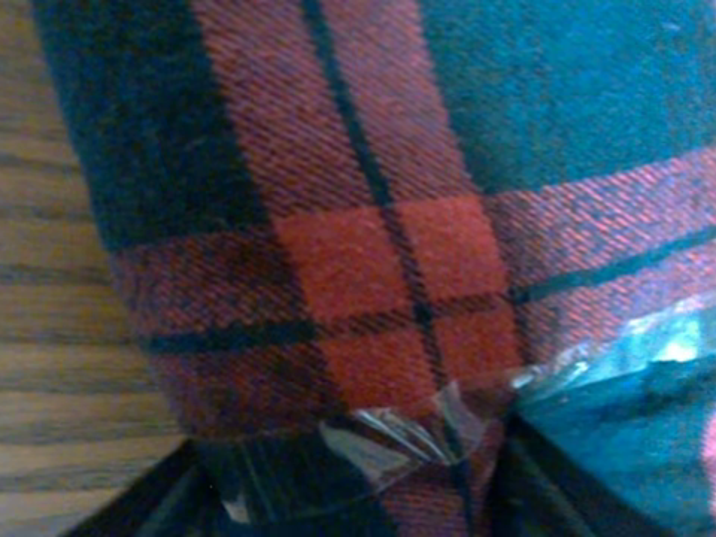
> Distance from camera: which is greater, the spot at pixel (639, 54) or the spot at pixel (76, 239)?
[A] the spot at pixel (76, 239) [B] the spot at pixel (639, 54)
A
> the camera and the spot at pixel (322, 245) more than 0.99 in apart?
[A] No [B] Yes
B
> Based on this photo, what's the distance between the spot at pixel (536, 345) and the spot at pixel (367, 369)?
[A] 1.0 in [B] 1.5 in [C] 2.2 in
A
> Estimate the camera's range to the spot at pixel (173, 516).
[A] 4.7 in [B] 2.6 in
B
> What's the depth to the spot at pixel (536, 345)?
[A] 2.7 in [B] 7.5 in [C] 3.8 in [D] 5.3 in
A
> What distance is the spot at pixel (503, 475) from the camera at?
[A] 2.8 in [B] 1.3 in
A
> Less than 4 in between the lens and the spot at pixel (367, 369)?
[A] No [B] Yes
B
> In the actual world, the spot at pixel (173, 516) is how far from the spot at pixel (76, 239)?
[A] 1.4 in [B] 5.6 in [C] 2.2 in [D] 3.5 in
C
